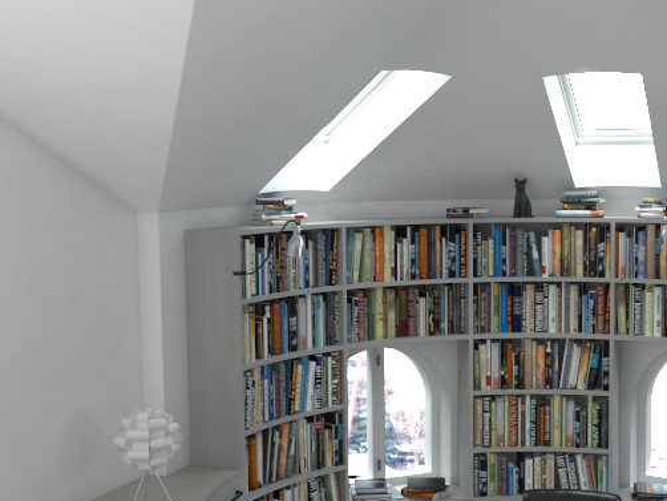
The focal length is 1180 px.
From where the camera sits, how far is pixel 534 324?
7914 millimetres

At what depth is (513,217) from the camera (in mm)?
7757

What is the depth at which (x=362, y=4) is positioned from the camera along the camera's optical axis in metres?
5.19

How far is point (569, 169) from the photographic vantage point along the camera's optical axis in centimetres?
767

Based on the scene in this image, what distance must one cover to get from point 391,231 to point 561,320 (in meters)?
1.35

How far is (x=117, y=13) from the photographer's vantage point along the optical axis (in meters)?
4.37

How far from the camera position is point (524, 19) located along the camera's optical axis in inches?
251

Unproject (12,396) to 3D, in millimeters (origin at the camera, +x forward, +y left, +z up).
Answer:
(5589, 1490, -683)

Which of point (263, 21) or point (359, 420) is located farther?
point (359, 420)

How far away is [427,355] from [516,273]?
86cm

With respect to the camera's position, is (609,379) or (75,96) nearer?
(75,96)

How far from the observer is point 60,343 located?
5.93 metres

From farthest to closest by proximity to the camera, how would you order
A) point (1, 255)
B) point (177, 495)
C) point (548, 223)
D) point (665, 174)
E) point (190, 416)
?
1. point (548, 223)
2. point (665, 174)
3. point (190, 416)
4. point (177, 495)
5. point (1, 255)

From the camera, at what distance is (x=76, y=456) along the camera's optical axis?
6.07 metres

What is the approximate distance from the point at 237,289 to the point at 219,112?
1456 mm

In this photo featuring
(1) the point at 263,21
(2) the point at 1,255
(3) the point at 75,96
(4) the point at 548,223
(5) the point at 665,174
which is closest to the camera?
(1) the point at 263,21

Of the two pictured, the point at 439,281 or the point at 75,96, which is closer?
the point at 75,96

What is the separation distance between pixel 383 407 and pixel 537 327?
3695 millimetres

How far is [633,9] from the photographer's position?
6.10 meters

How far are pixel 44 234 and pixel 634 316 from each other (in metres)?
3.86

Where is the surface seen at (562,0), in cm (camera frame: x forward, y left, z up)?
(623, -122, 133)

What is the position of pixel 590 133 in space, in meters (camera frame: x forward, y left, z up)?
(7.75, -1.71, 0.78)

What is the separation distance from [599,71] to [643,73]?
0.83ft
